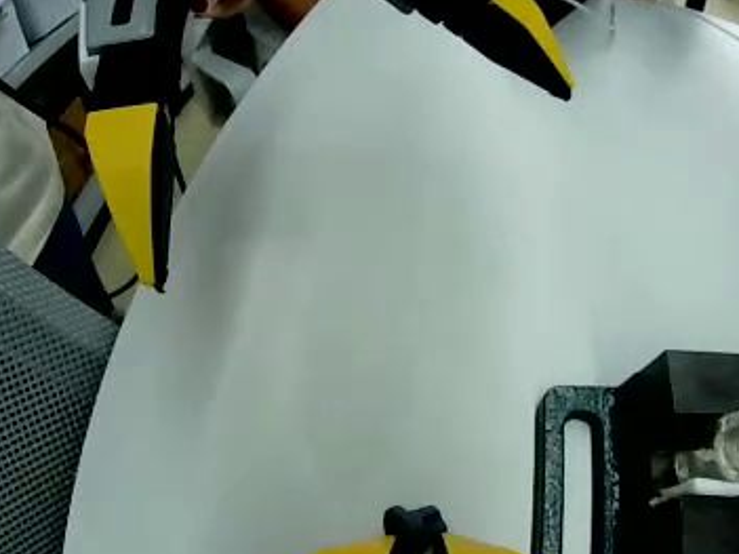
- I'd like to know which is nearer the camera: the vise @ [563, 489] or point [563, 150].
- The nearer one is the vise @ [563, 489].
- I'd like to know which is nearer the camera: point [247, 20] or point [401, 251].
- The nearer one is point [401, 251].
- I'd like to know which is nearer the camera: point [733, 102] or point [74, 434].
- The nearer one is point [74, 434].
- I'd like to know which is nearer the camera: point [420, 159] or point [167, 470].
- The nearer one is point [167, 470].
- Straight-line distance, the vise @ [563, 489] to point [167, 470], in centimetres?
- That's roughly 14.2 cm.
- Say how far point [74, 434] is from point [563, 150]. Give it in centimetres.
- My estimate is 29.2 cm.
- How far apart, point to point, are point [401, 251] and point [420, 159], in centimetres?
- Around 6.3 cm, point to point.
